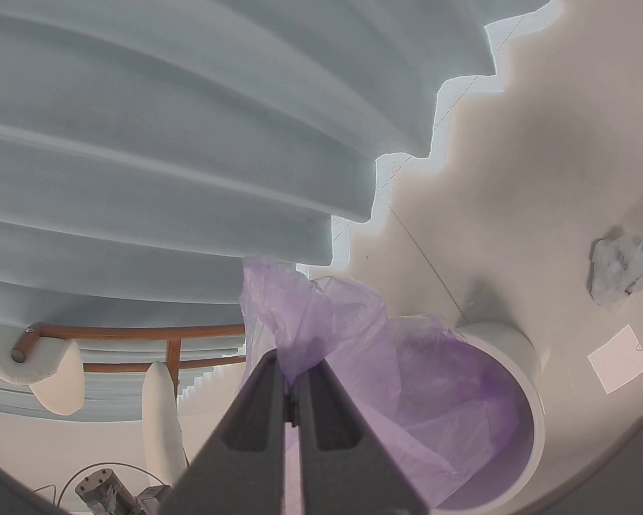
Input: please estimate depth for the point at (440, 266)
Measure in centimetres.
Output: I'd estimate 49.4 cm.
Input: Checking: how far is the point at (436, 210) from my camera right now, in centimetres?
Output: 50.3 cm, roughly.
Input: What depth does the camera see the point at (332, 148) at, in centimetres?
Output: That's 47.2 cm.
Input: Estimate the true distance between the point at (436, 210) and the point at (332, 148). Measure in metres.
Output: Just about 0.246 m.
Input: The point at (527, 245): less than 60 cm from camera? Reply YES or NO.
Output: YES
